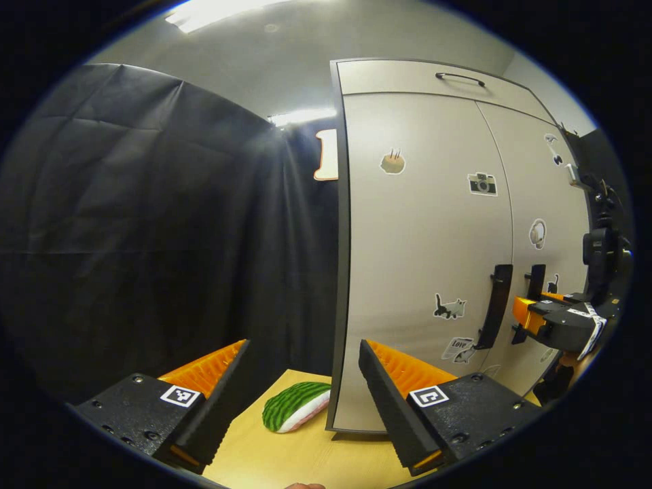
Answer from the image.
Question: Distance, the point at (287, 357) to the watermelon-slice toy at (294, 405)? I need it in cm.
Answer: 54.8

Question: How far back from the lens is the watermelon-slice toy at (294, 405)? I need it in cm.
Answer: 47.6

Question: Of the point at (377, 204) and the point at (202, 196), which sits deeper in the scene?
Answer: point at (202, 196)

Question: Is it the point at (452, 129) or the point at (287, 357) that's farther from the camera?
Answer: point at (287, 357)

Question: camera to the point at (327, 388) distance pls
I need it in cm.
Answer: 58.0

